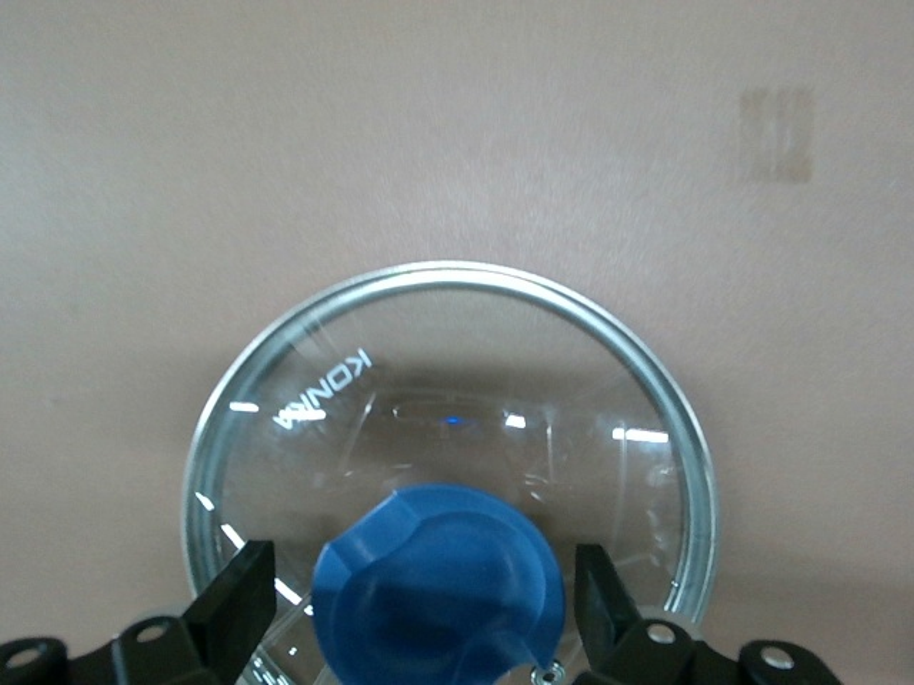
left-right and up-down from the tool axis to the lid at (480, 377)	1.6 cm right, 5.1 cm up
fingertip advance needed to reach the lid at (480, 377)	2.0 cm
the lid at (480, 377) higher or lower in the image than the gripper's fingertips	higher
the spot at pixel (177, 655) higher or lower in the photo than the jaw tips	lower
